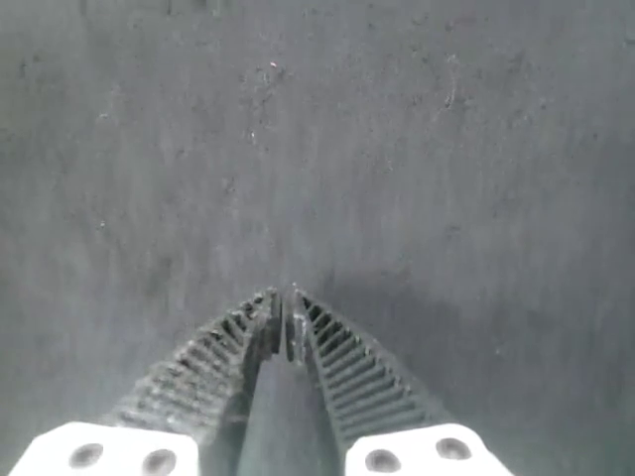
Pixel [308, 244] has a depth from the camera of 13.8 cm.
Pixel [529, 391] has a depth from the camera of 12.6 cm.
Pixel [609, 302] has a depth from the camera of 12.7 cm.
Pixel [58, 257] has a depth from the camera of 14.5 cm.
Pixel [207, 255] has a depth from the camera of 14.1 cm.
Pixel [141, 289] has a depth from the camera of 14.2 cm.
